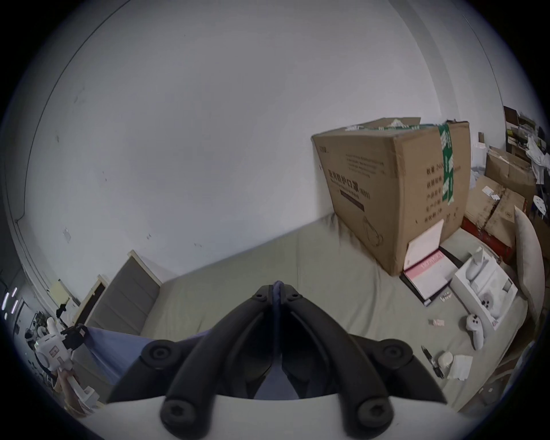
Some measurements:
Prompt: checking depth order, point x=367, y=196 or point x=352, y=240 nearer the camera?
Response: point x=367, y=196

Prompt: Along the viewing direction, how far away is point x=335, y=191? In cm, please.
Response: 85.8

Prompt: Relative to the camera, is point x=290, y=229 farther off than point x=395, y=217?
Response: Yes.

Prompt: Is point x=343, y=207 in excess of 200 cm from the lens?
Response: No.

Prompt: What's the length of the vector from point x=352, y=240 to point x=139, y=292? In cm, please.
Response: 146.0

